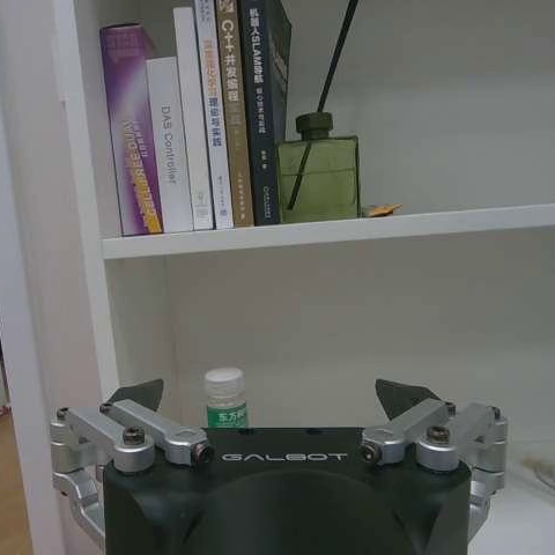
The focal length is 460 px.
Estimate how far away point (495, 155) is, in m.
0.611
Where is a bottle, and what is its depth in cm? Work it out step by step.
Pixel: (223, 382)
Endpoints: (207, 399), (244, 396)
Size in pixels = sqrt((244 - 207)^2 + (399 - 396)^2) = 37 px
Actual size: about 3.6 cm
Depth = focal length * actual size / size in pixels = 460 * 3.6 / 37 = 44.8 cm
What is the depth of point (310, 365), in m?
0.662
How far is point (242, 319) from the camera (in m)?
0.657
